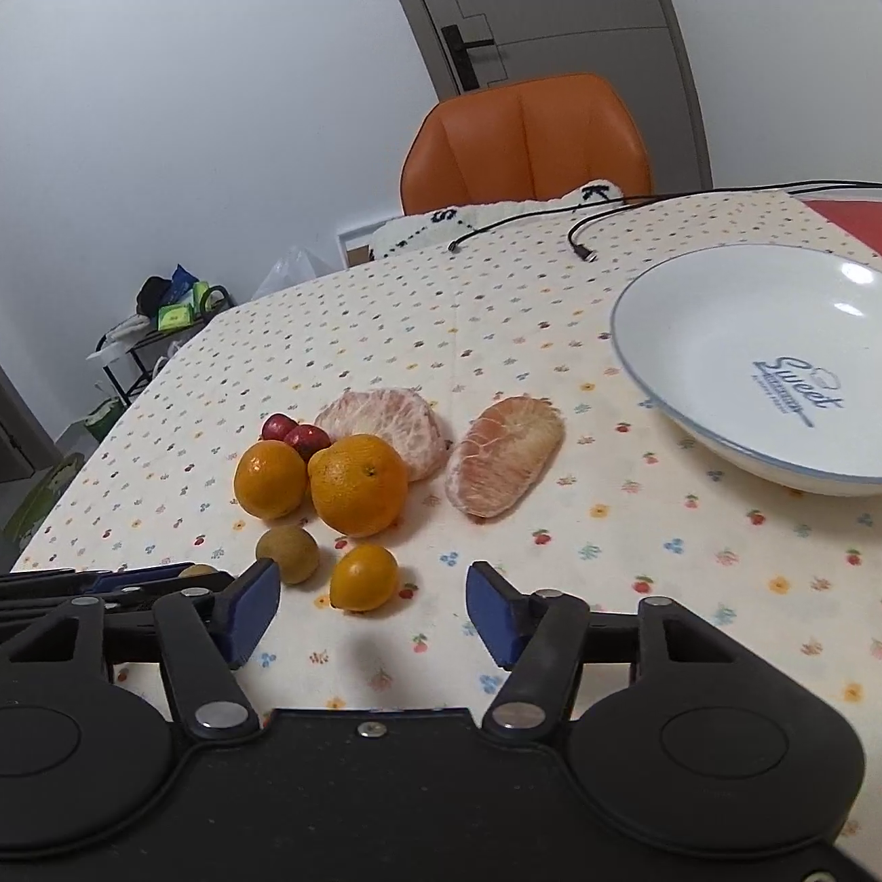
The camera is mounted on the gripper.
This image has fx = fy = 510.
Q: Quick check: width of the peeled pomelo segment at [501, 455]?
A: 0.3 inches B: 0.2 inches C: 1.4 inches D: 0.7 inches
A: C
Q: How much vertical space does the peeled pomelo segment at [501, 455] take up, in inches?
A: 0.8 inches
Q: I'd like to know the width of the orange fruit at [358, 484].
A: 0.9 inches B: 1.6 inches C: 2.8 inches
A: B
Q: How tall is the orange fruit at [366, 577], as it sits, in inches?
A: 0.8 inches
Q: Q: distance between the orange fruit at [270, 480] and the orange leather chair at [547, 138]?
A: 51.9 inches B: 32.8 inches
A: B
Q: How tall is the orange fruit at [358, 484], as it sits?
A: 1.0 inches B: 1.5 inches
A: B
